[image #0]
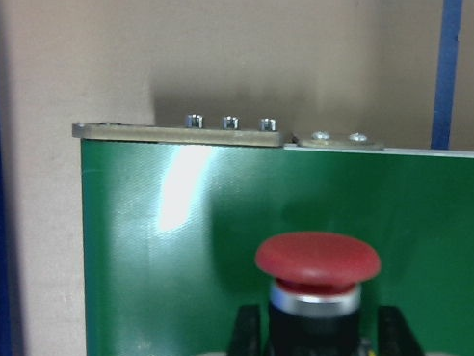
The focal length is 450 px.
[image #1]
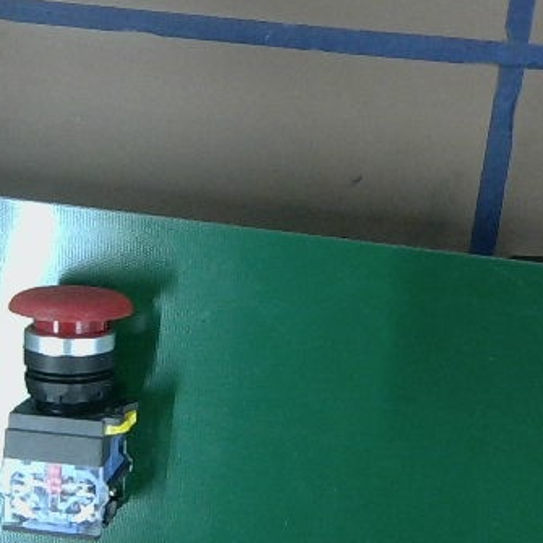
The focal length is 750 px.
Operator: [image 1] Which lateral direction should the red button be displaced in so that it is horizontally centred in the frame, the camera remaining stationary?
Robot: right
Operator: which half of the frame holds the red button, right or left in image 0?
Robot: right
